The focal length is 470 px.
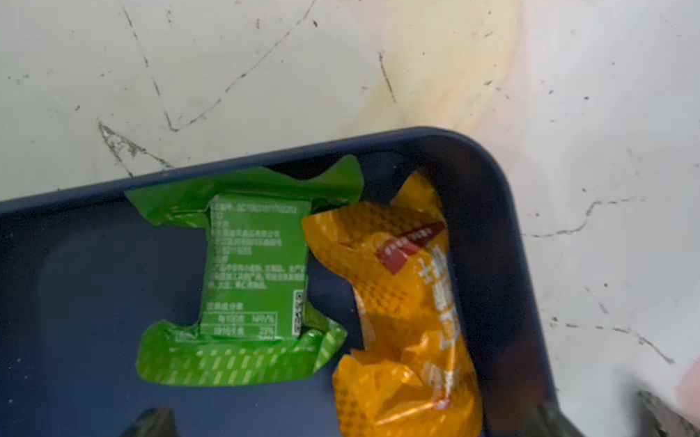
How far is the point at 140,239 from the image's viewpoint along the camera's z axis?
0.532ft

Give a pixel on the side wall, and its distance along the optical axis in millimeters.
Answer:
(521,282), 123 millimeters

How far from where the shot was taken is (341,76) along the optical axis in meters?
0.174

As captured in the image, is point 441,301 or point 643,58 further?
point 643,58

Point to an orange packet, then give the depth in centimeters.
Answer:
(406, 334), 15.6 centimeters

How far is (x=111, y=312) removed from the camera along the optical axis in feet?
0.529

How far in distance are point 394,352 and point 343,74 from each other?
95 millimetres

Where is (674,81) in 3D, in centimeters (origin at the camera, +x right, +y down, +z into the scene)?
(13.9, -5.5, 19.7)

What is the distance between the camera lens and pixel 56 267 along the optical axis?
0.158 metres

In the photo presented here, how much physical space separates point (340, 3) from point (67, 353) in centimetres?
15.0

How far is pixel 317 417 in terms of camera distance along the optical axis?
17.2cm

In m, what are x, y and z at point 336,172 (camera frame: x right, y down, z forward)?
(-0.004, -0.013, 0.140)

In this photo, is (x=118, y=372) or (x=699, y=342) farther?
(x=699, y=342)

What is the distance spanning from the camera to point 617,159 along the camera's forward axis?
0.632ft

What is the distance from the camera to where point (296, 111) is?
17.2cm

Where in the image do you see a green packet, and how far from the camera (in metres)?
(250, 282), 0.149 metres

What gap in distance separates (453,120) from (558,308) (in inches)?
3.17

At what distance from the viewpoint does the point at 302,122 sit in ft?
0.566

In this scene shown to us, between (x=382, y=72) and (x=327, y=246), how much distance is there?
2.77 inches

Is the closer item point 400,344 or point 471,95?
point 400,344
